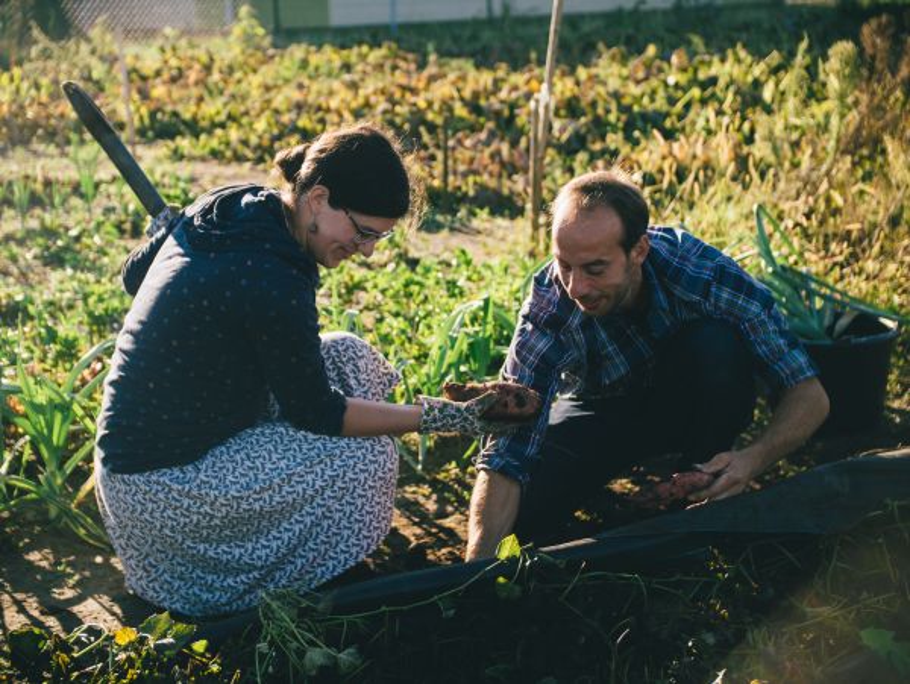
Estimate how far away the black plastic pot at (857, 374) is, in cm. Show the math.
Endpoints: (857, 312), (857, 432)
True size ≈ 36.9 cm
Size in the image = 432 - 312 = 120 px
Focal length ≈ 1110 px
Depth = focal length * true size / size in the image = 1110 * 36.9 / 120 = 341.3 cm
